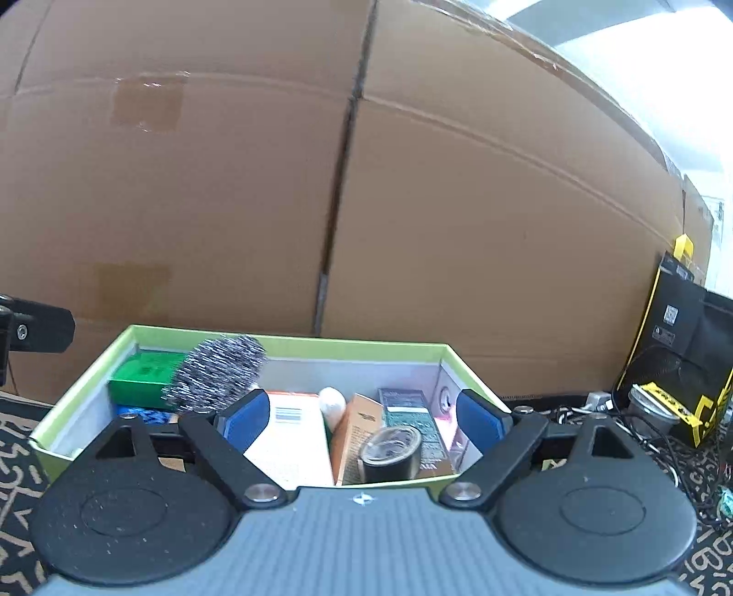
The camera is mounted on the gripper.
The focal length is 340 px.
Prompt: Find the distance between point <174, 219> and the camera.
Response: 24.2 centimeters

Prompt: What's the camera depth reading for point <410, 183>?
Response: 29.4 centimeters

Prompt: Please report the distance between the lens and point <205, 394>.
Response: 19.5 centimeters

Prompt: Quick one: depth of point <432, 381>?
Response: 31.0 centimeters

Prompt: How much distance separates the camera from point <487, 40>?
Response: 26.1 centimeters

Prompt: In this image, is point <374, 528> over 2.4 centimeters away from the camera? True or false?
Response: True

Prompt: Has point <268, 322> got more than 51 centimeters of space between it and the camera? True or false?
Response: False

